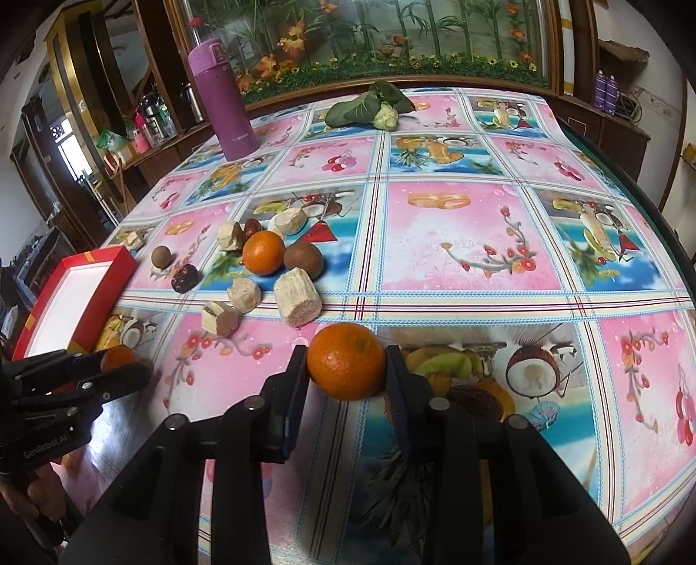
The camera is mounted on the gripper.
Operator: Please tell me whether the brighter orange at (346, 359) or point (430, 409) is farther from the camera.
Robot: The brighter orange at (346, 359).
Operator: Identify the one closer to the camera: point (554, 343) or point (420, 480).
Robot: Point (420, 480).
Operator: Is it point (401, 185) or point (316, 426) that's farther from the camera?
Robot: Point (401, 185).
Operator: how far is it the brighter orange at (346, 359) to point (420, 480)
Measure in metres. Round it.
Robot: Approx. 0.06 meters.
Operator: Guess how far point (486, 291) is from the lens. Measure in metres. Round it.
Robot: Approx. 0.14 meters.
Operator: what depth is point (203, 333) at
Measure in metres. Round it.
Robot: Approx. 0.17 meters.
